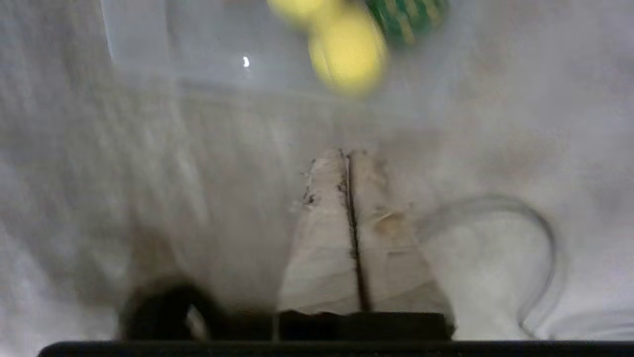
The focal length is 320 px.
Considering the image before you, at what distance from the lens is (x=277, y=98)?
33.8 cm

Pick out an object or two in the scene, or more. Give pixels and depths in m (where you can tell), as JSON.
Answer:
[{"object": "green die", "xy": [405, 18], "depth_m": 0.245}, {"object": "tennis ball", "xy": [349, 55], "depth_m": 0.257}, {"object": "cable", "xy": [552, 245]}]

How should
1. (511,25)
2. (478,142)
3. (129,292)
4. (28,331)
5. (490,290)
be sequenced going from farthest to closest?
(28,331)
(129,292)
(490,290)
(478,142)
(511,25)

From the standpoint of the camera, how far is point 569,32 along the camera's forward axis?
0.946 feet

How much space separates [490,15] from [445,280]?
0.336 meters

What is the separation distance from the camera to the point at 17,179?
0.417 meters

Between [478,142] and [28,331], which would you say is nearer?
[478,142]

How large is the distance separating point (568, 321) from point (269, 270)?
0.464m

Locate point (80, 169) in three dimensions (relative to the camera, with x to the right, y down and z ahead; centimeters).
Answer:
(-30.0, -1.5, 40.1)

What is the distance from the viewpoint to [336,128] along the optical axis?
0.350 m

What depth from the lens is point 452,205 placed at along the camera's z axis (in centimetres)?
38.7

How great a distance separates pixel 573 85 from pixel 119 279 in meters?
0.650

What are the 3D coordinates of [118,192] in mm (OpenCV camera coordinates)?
(-261, 15, 414)

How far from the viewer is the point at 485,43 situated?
0.298m

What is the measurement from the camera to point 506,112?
32.8 centimetres

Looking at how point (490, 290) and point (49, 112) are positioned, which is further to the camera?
point (490, 290)

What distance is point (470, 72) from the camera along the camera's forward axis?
1.021 ft

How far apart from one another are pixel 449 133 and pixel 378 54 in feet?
0.449
